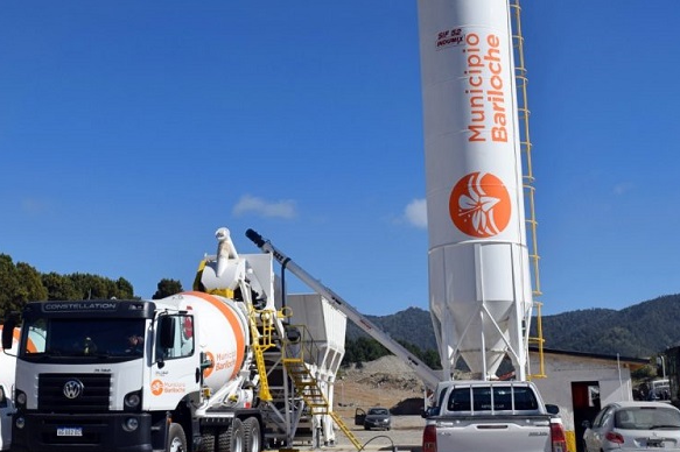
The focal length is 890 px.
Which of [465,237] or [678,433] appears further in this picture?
[465,237]

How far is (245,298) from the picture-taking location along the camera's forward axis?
78.2 ft

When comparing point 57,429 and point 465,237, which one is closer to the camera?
point 57,429

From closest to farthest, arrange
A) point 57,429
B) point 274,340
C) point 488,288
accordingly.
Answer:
point 57,429
point 488,288
point 274,340

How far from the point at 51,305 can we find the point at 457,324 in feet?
31.7

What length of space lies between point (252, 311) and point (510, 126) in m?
8.27

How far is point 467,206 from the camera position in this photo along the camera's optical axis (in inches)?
817

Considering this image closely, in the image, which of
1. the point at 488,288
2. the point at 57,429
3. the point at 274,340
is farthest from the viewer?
the point at 274,340

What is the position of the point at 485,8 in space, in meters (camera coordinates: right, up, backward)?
(3.52, 5.27, -21.63)

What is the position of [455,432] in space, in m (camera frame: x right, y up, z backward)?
(1.58, -2.83, -12.27)

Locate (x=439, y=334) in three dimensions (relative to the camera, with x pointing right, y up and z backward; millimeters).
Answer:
(2392, -2638, -21649)

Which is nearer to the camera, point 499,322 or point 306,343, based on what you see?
point 499,322

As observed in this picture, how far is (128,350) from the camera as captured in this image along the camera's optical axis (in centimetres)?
1492

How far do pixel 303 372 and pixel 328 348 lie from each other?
2852mm

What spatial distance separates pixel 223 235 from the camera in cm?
2454

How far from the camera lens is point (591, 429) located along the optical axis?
18.8 m

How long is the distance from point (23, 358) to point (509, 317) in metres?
10.8

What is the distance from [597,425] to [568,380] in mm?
9273

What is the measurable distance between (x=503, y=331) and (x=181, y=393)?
26.7ft

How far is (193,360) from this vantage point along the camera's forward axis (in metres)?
16.8

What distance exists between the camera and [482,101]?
827 inches

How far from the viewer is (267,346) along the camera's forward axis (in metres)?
23.7

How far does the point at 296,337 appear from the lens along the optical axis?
1020 inches
